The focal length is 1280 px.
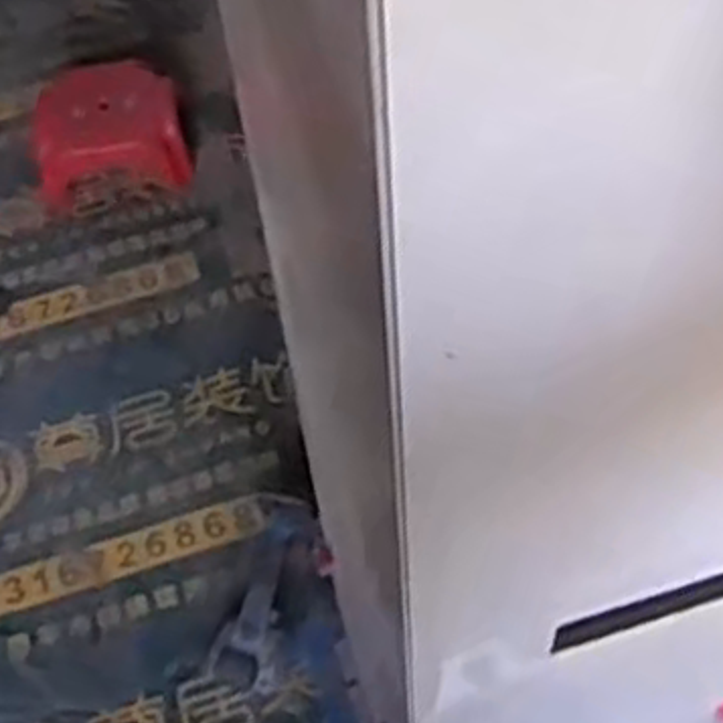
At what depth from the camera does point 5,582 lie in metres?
1.953

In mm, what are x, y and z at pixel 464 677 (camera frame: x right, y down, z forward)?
(69, 210, 876)

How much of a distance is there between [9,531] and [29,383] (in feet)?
0.818

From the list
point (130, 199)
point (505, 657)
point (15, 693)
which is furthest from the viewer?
point (130, 199)

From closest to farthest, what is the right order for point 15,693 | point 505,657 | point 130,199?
point 505,657 < point 15,693 < point 130,199

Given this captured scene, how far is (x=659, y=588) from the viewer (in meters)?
0.845

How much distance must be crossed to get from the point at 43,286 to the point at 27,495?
1.261ft

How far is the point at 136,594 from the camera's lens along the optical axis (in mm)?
1944

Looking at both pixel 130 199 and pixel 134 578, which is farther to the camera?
pixel 130 199

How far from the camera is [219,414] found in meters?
2.094

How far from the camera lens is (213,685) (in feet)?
6.084

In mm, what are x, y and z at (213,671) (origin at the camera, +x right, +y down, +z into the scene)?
(-210, 437, 1845)

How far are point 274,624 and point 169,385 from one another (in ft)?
1.534

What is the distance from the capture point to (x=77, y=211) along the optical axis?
225.1cm

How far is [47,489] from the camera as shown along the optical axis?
6.611 feet

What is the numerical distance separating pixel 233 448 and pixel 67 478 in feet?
0.868

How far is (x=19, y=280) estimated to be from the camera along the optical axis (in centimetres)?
219.4

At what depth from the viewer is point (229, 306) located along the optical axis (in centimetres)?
219.4

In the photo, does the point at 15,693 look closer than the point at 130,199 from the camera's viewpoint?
Yes

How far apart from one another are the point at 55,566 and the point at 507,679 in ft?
3.992

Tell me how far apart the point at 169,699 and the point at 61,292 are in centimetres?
72.6

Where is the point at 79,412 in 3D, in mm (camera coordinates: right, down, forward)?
(-458, 81, 2078)
